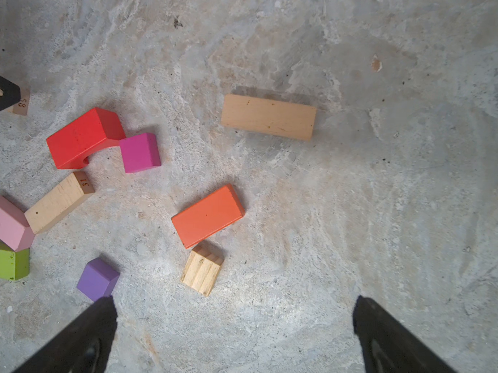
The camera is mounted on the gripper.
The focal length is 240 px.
### Is the gripper lined up with the orange block at (217, 211) to within 2 cm?
A: Yes B: No
B

### Is the gripper lined up with the magenta cube at (138, 148) to within 3.8 cm?
A: Yes B: No
B

### Is the gripper lined up with the small tan cube at (203, 267) to within 5 cm?
A: Yes B: No
B

### Please report the left/right offset of the tan block at (73, 190) from the gripper.
A: 15.5 cm left B: 15.5 cm right
A

